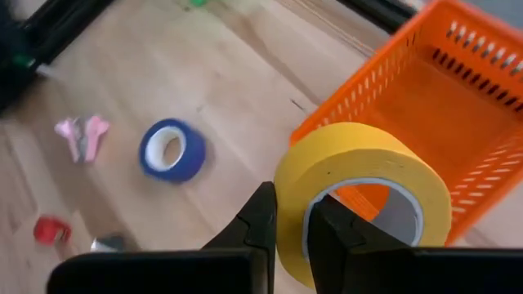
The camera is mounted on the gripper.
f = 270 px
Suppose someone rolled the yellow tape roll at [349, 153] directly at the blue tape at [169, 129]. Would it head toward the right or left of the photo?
Left
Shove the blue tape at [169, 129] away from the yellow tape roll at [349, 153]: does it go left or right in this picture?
Left
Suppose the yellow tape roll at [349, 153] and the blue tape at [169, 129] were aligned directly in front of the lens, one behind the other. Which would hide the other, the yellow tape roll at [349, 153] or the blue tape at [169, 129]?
The yellow tape roll
